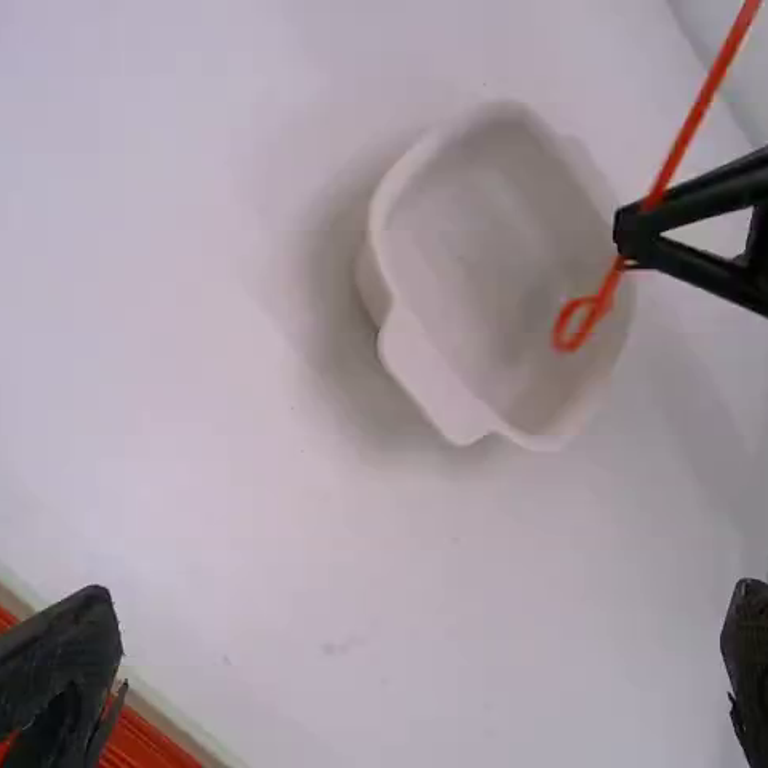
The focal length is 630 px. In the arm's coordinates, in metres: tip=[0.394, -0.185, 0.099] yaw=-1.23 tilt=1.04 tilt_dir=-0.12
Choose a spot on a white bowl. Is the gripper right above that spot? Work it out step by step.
White bowl: at (487, 228)
Spot straight below the gripper: (167, 647)
Error right in the picture ≈ 0.143 m
Error up in the picture ≈ 0.225 m
Picture right, in the arm's axes = (cos(yaw), sin(yaw)) = (cos(-1.23), sin(-1.23)) = (0.334, -0.942)
Picture up, in the arm's axes = (-sin(yaw), cos(yaw)) = (0.942, 0.334)
Move = error right × picture right + error up × picture up = 0.143 × (0.334, -0.942) + 0.225 × (0.942, 0.334) = (0.260, -0.060) m
Target = tip + move = (0.394, -0.185) + (0.260, -0.060) = (0.654, -0.245) m
Length of the move = √(0.260² + (-0.060)²) = 0.267 m
Lined up (within 0.02 m)? 0.267 ≥ 0.02, so no
